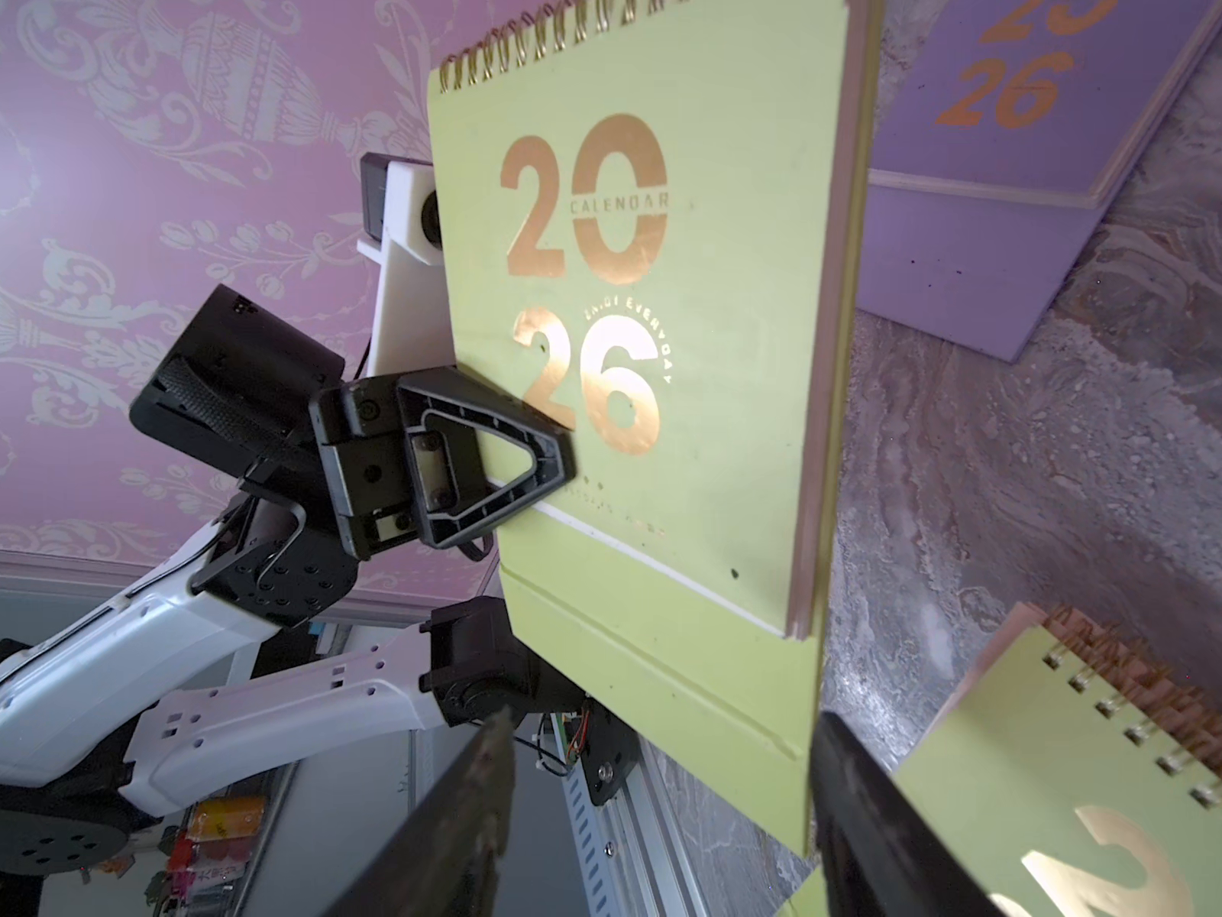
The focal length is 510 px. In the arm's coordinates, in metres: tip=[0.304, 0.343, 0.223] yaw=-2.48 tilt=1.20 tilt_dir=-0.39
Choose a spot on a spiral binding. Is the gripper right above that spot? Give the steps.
Spiral binding: pixel (1089, 644)
Going straight down, the gripper lands at: (993, 743)
Error right in the picture ≈ 0.029 m
Error up in the picture ≈ 0.029 m
Picture right, in the arm's axes = (cos(yaw), sin(yaw)) = (cos(-2.48), sin(-2.48)) = (-0.789, -0.614)
Picture up, in the arm's axes = (-sin(yaw), cos(yaw)) = (0.614, -0.789)
Move = error right · picture right + error up · picture up = 0.029 · (-0.789, -0.614) + 0.029 · (0.614, -0.789) = (-0.005, -0.041) m
Target = tip + move = (0.304, 0.343) + (-0.005, -0.041) = (0.299, 0.302) m
Length of the move = √((-0.005)² + (-0.041)²) = 0.041 m
Lined up (within 0.02 m)? 0.041 ≥ 0.02, so no
